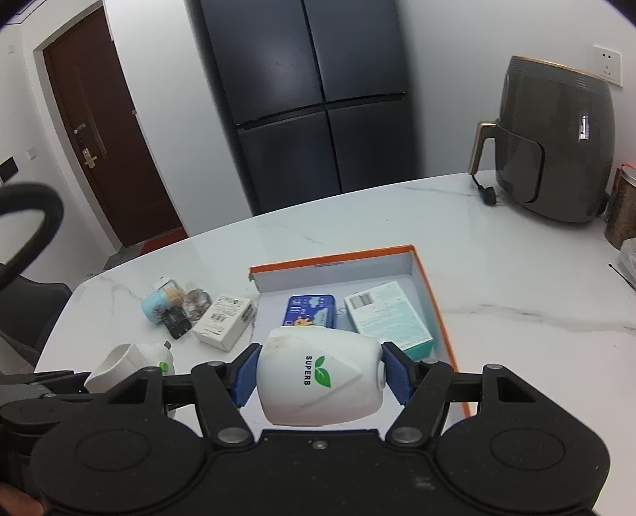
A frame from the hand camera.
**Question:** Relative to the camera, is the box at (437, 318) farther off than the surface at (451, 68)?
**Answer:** no

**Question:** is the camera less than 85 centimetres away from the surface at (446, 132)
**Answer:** no

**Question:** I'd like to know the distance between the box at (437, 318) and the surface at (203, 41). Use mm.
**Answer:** ~1340 millimetres

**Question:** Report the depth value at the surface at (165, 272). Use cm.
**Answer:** ~54.2 centimetres

